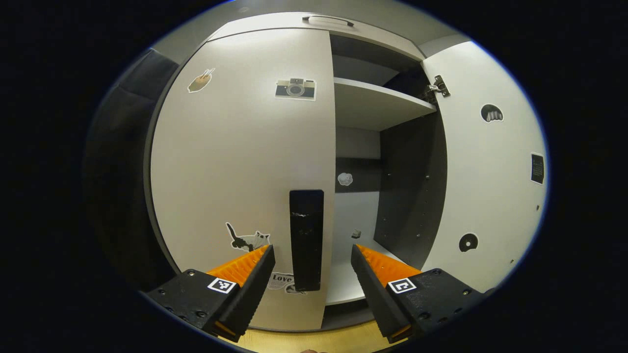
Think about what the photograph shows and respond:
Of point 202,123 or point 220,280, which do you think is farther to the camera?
point 202,123

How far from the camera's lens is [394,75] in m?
0.315

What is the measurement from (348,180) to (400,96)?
328 mm

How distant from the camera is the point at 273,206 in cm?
15.7

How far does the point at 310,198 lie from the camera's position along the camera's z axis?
0.128 metres

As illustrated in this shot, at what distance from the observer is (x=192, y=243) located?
0.470 feet

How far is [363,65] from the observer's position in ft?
0.961

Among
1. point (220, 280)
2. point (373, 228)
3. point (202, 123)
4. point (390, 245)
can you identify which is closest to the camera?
point (220, 280)

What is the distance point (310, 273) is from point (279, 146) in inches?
5.98

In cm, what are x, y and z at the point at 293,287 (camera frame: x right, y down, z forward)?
(-3.0, 17.4, 17.0)

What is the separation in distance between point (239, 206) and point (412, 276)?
169 mm

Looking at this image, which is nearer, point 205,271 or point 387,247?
point 205,271

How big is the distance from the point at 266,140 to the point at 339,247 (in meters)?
0.477

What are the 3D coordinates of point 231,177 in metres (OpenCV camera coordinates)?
(-0.087, -0.002, 0.149)

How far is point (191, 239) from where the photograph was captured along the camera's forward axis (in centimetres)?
14.3

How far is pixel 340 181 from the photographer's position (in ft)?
1.604

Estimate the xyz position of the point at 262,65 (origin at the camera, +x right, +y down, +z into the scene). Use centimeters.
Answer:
(-6.7, -16.8, 14.5)

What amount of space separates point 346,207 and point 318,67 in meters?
0.450

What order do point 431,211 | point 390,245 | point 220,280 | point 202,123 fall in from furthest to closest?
point 390,245, point 431,211, point 202,123, point 220,280

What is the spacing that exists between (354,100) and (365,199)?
363 mm

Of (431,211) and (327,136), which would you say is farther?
(431,211)

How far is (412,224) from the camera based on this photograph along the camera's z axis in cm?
32.3

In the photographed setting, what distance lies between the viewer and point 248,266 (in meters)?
0.097
